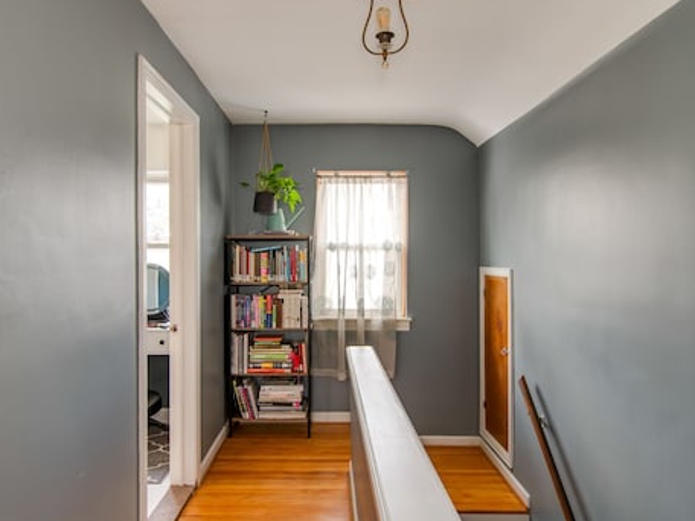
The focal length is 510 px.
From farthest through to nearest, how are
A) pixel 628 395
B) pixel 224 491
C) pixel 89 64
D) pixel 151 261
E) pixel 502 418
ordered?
pixel 151 261 > pixel 502 418 > pixel 224 491 > pixel 628 395 > pixel 89 64

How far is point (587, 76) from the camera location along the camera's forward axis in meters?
2.49

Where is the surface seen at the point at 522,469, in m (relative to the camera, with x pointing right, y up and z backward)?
(1.13, -1.36, -3.30)

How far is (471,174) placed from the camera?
438cm

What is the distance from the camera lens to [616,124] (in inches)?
86.9

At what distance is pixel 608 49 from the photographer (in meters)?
2.26

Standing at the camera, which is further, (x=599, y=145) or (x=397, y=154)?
(x=397, y=154)

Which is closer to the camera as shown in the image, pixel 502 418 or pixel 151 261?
pixel 502 418

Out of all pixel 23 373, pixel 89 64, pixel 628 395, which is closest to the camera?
pixel 23 373

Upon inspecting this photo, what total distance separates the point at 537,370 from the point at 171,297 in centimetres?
227

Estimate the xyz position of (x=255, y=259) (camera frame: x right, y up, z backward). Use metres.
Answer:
(-0.72, 0.00, -3.96)

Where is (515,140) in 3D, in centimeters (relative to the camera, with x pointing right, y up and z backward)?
(113, 80, -350)

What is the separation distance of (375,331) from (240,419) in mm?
1299

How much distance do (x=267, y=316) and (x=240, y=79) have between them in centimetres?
173

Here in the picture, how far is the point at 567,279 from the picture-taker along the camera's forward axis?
2.69 m

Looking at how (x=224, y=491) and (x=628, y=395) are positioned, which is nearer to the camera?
(x=628, y=395)

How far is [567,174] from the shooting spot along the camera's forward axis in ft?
8.91

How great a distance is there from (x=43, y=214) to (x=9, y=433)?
608 millimetres

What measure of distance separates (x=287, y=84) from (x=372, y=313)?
1924 mm

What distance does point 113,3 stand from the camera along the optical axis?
195 centimetres

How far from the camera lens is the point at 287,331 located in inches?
162

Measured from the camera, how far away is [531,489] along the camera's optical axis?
3135 millimetres

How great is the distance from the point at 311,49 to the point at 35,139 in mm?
1749
